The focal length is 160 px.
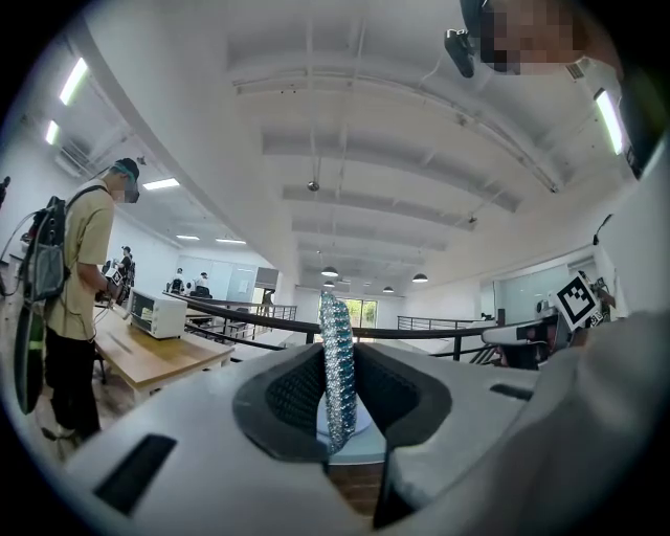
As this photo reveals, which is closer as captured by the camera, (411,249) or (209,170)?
(209,170)

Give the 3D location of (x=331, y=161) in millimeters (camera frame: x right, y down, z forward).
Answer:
(-117, -2037, 2704)

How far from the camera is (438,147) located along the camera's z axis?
208.7 cm

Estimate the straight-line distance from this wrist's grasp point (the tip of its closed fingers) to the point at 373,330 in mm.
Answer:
1244

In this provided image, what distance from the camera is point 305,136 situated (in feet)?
7.349

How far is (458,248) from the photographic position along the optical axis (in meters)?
4.948

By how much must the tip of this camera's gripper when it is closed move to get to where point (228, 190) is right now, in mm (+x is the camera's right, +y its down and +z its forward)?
(-1543, -1157, 1742)

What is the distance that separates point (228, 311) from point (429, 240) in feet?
18.907

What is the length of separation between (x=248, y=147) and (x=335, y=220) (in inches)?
120.98

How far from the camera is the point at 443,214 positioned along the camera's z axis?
386.9 cm

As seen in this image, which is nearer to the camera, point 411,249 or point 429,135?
point 429,135

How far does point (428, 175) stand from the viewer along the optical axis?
255.5cm

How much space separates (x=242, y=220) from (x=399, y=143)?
298.7cm

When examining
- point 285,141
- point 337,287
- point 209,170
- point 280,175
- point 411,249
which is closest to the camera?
point 209,170

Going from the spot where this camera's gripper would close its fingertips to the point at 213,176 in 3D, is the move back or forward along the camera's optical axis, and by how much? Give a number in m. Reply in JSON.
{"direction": "forward", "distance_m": 1.364}

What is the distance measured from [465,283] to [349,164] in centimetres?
520.9

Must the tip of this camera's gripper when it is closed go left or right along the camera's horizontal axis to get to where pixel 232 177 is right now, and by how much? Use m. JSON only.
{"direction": "left", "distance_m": 1.505}

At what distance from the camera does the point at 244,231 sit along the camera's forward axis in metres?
2.526

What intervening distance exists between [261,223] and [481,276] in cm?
646.0

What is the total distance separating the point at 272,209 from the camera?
11.573 ft

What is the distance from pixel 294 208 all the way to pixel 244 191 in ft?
7.038

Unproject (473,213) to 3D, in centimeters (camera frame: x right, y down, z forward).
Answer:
(358.6, -144.8, 329.3)

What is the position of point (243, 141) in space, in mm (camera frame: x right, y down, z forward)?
(-1408, -1893, 1794)

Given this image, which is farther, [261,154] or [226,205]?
[261,154]

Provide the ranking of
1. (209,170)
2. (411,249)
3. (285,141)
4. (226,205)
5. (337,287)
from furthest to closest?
(337,287) → (411,249) → (285,141) → (226,205) → (209,170)

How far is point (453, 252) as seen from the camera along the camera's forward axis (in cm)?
509.6

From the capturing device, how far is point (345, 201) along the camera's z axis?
12.535 ft
